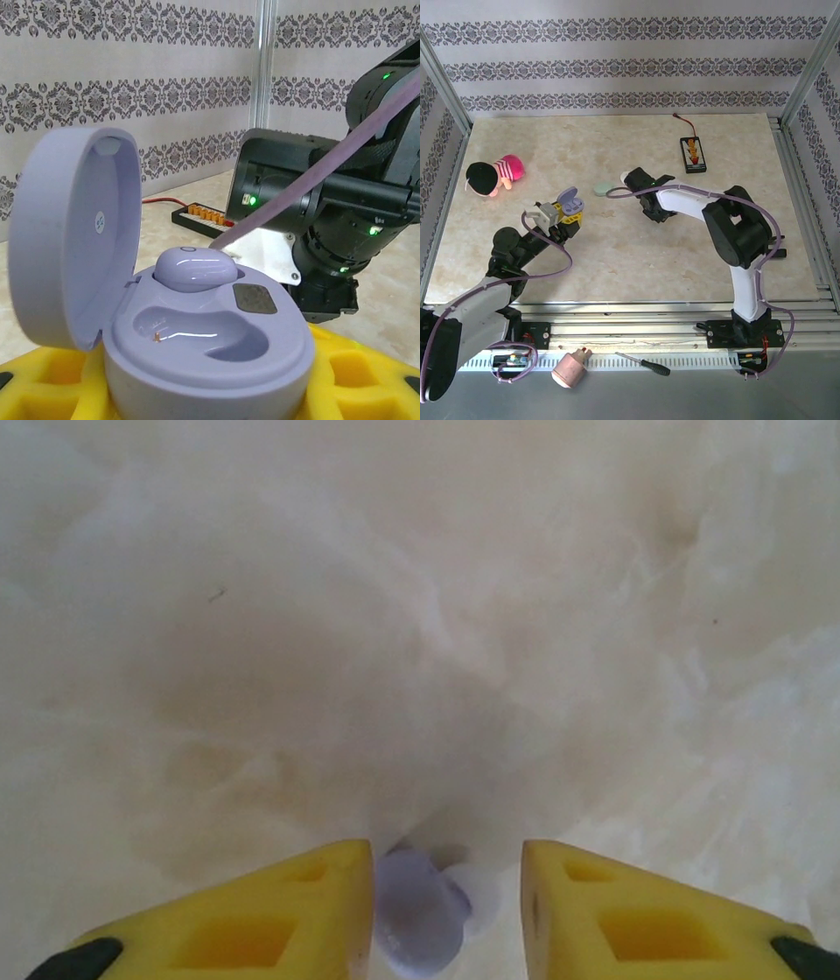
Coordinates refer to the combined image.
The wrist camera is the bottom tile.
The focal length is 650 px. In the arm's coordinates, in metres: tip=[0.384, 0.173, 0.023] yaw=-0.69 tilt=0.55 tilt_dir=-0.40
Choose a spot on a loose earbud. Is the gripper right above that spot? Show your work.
Loose earbud: at (420, 917)
Spot straight below the gripper: (397, 816)
Error right in the image ≈ -0.001 m
Error up in the image ≈ -0.013 m
Image right, in the arm's axes = (cos(yaw), sin(yaw)) = (cos(-0.69), sin(-0.69)) = (0.771, -0.637)
Image up, in the arm's axes = (-sin(yaw), cos(yaw)) = (0.637, 0.771)
Move = error right × image right + error up × image up = -0.001 × (0.771, -0.637) + (-0.013) × (0.637, 0.771) = (-0.009, -0.009) m
Target = tip + move = (0.384, 0.173) + (-0.009, -0.009) = (0.375, 0.164) m
Distance to move = √((-0.009)² + (-0.009)²) = 0.013 m
Lined up (within 0.02 m)? 0.013 < 0.02, so yes
